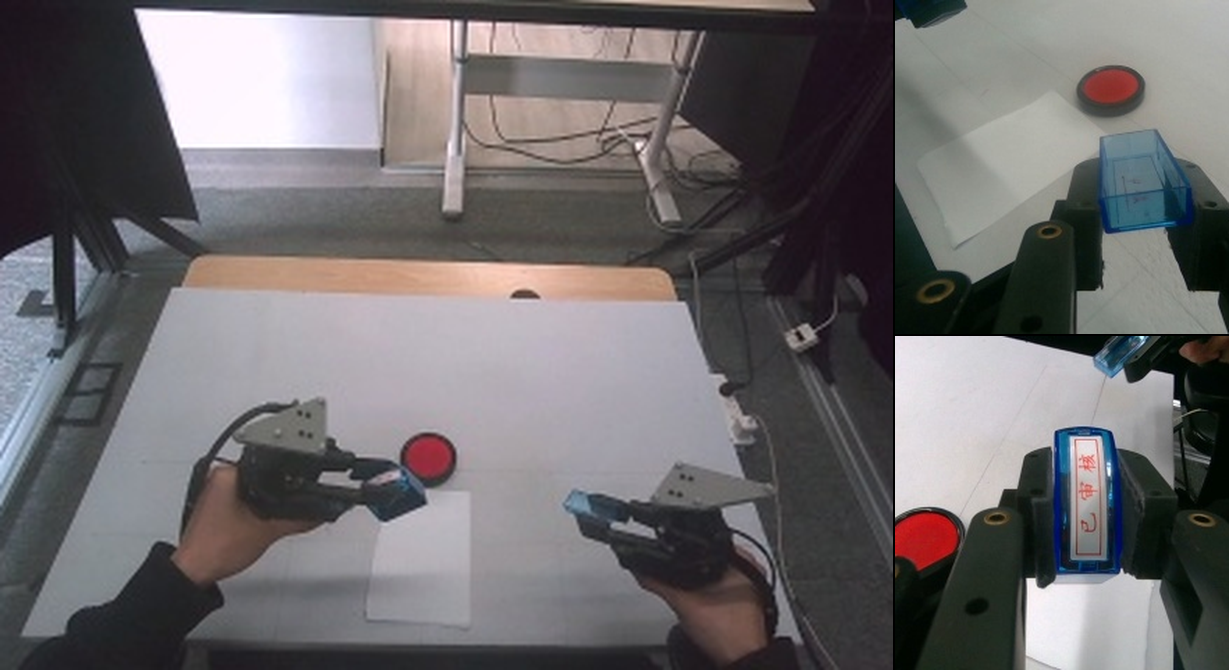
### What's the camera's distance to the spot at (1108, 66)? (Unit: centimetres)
32.0

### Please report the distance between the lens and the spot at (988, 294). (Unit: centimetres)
6.6

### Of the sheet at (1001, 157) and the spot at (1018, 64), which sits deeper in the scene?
spot at (1018, 64)

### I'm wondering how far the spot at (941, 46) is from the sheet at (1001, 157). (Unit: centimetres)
24.9

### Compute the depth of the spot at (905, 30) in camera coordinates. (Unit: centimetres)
49.5

